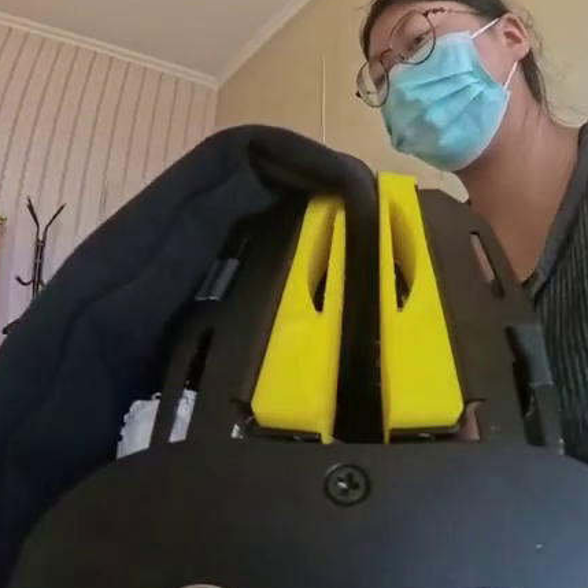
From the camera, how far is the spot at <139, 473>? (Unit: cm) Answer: 6.1 cm
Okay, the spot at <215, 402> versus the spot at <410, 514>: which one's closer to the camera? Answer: The spot at <410, 514>
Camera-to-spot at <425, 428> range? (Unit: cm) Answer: 6.7 cm
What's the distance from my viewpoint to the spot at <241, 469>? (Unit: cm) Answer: 5.9 cm
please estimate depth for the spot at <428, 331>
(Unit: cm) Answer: 7.6 cm
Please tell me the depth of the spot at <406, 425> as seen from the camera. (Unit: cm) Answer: 6.7 cm
